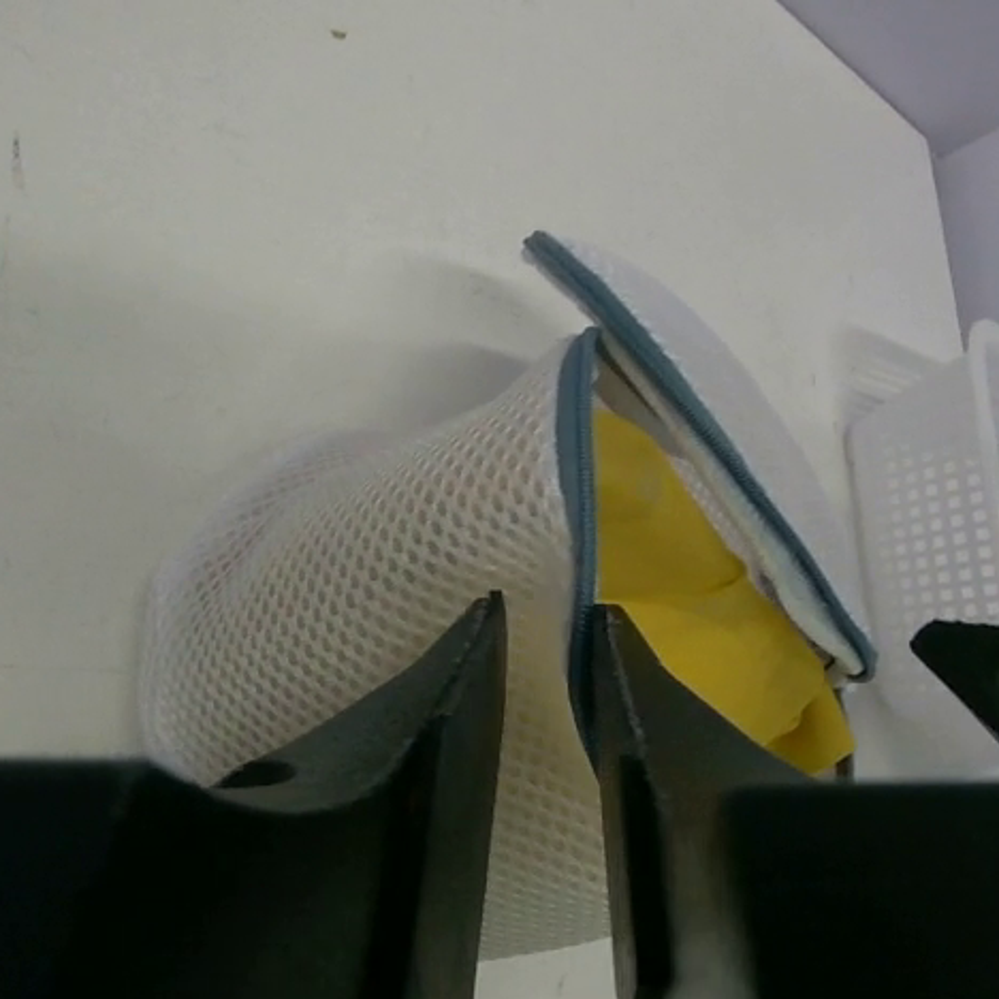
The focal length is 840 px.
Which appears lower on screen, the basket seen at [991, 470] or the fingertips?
The fingertips

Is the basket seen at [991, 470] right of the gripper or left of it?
right

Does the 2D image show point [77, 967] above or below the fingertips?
Below

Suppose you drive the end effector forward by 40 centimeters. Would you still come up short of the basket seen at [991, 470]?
No

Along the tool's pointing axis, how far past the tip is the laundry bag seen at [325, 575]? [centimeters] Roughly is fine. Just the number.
2

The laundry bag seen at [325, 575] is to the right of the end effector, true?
No

